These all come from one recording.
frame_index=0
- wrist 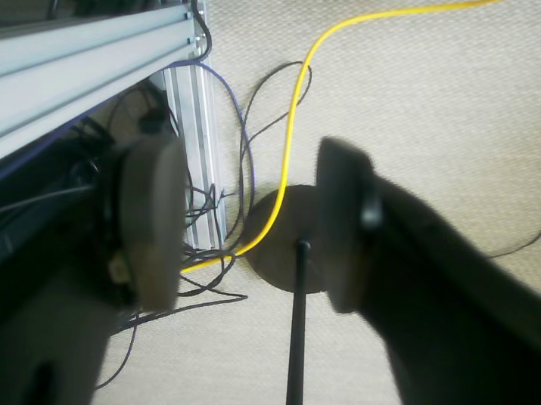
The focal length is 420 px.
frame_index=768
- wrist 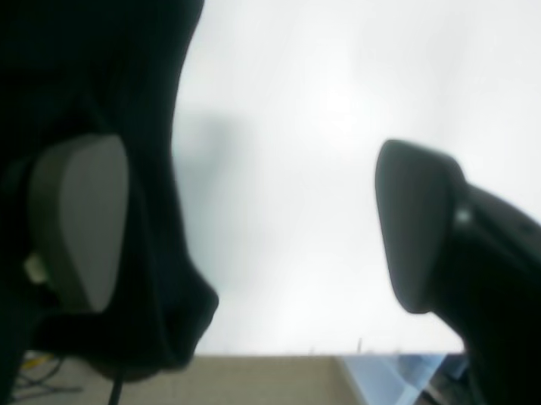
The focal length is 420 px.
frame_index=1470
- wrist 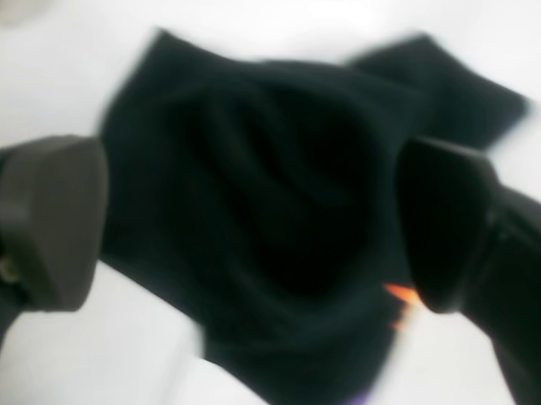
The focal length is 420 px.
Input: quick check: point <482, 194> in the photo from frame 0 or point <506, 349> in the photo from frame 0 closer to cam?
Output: point <506, 349> in the photo from frame 0
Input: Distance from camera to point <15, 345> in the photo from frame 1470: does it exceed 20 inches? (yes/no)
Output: no
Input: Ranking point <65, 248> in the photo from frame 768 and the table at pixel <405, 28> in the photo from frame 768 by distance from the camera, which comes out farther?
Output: the table at pixel <405, 28> in the photo from frame 768
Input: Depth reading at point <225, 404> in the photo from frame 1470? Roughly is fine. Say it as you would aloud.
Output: ten inches
